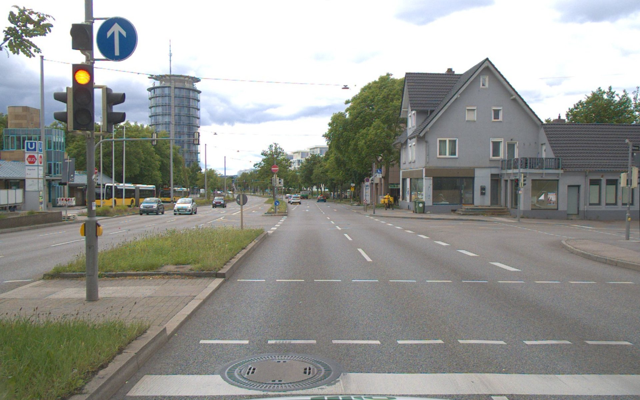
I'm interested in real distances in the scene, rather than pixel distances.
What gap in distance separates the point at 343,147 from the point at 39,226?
3735 centimetres

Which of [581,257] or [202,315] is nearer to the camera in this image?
[202,315]

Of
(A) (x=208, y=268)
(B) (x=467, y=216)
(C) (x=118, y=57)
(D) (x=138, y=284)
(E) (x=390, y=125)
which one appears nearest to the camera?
(C) (x=118, y=57)

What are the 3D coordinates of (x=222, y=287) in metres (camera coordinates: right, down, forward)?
(-1.73, 1.44, 9.00)

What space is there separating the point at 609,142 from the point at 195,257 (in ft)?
132

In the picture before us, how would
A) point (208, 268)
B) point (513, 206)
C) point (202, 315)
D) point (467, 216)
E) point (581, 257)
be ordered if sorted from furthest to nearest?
point (513, 206) → point (467, 216) → point (581, 257) → point (208, 268) → point (202, 315)

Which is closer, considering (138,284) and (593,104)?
(138,284)

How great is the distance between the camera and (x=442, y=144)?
44.2 meters

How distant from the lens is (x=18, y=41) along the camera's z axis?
11.4 feet

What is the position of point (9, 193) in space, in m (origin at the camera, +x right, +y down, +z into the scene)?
(-18.08, -0.16, 30.82)

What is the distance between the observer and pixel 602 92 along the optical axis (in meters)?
50.8

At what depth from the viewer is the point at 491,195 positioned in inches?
1738

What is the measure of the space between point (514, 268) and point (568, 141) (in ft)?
112

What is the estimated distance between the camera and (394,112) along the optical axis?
5953 centimetres

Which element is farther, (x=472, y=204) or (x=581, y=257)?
(x=472, y=204)

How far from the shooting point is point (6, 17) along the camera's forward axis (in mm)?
3384

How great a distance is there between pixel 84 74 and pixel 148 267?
152 inches

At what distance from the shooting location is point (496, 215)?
41470 mm

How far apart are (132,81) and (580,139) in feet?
136

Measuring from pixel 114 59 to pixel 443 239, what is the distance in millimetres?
14503

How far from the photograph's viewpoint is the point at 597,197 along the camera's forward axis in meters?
40.4

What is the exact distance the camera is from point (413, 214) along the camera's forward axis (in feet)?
136

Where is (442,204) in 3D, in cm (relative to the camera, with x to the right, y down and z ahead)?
(958, 58, 4399)
